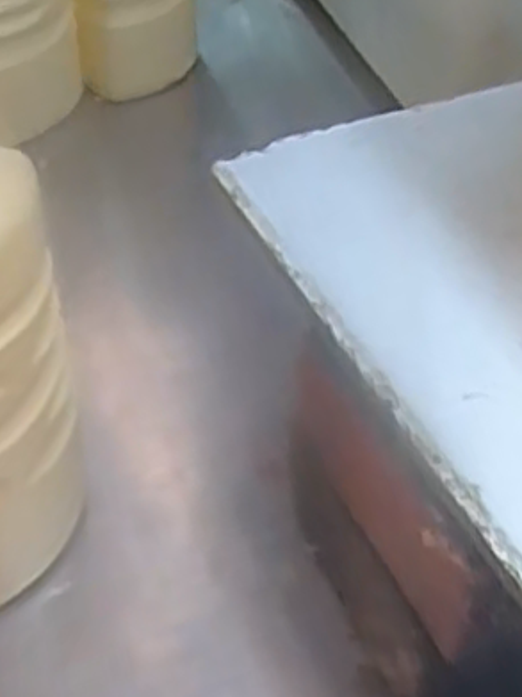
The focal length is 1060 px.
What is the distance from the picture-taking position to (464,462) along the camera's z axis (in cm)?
34.2

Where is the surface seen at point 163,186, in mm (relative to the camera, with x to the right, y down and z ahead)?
(-61, -100, 656)

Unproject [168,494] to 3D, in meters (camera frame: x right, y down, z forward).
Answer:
(-0.039, 0.061, 0.484)

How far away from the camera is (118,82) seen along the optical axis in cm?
68.9

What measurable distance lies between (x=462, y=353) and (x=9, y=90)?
36.9cm

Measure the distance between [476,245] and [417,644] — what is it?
145 millimetres

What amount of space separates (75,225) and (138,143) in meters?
0.102

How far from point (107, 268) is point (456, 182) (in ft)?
0.732

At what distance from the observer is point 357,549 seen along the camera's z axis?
41.7 cm

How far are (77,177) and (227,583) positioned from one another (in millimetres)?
298

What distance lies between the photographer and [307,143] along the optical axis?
0.467 metres

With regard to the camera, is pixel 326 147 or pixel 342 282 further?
pixel 326 147

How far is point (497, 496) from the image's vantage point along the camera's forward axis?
33.2 cm

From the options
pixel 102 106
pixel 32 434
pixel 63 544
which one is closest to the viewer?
pixel 32 434

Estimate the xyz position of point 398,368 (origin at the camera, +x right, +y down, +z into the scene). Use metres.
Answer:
(0.047, 0.006, 0.366)

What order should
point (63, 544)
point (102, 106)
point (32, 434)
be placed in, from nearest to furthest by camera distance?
point (32, 434), point (63, 544), point (102, 106)

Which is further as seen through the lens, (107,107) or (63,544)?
(107,107)

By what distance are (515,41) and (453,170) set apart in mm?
113

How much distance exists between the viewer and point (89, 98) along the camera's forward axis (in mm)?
687

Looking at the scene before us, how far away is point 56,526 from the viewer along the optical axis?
0.444 meters

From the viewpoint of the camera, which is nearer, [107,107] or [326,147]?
[326,147]

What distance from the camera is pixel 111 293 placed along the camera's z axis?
575mm

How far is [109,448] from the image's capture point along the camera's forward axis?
0.499 metres
